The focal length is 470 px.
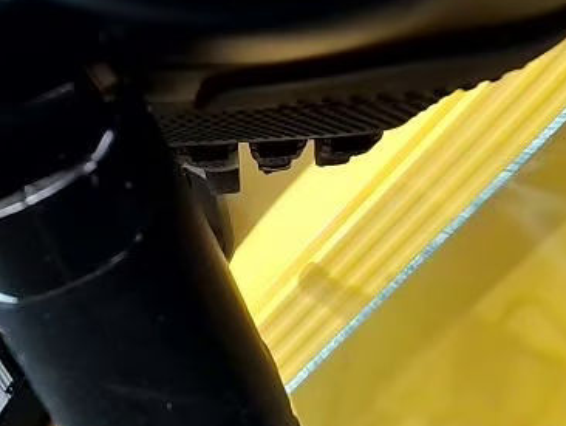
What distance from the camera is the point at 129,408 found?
6.4cm

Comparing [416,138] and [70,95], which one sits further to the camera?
[416,138]

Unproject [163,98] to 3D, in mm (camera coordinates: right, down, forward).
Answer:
(-17, -16, 66)

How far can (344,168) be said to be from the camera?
302mm

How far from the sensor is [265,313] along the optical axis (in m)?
0.258

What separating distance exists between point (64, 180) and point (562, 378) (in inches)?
22.77

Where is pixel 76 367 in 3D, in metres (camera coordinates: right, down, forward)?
(-0.029, 0.022, 0.061)

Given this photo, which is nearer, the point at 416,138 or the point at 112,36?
the point at 112,36

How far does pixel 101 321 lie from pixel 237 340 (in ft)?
0.072

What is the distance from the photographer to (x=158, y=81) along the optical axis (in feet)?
0.204

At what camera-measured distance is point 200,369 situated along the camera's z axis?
0.067 m

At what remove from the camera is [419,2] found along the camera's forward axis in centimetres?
5.9

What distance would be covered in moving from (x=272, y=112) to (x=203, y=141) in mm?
17

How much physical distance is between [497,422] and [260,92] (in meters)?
0.563

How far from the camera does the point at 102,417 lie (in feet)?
0.207

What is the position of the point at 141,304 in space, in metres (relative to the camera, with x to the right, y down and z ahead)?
(-0.019, 0.012, 0.061)

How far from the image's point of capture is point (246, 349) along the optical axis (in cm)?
7.4

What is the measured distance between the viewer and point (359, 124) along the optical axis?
0.285ft

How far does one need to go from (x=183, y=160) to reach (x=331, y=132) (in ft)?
0.131

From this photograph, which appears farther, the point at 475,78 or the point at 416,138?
the point at 416,138

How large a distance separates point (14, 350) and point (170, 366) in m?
0.023
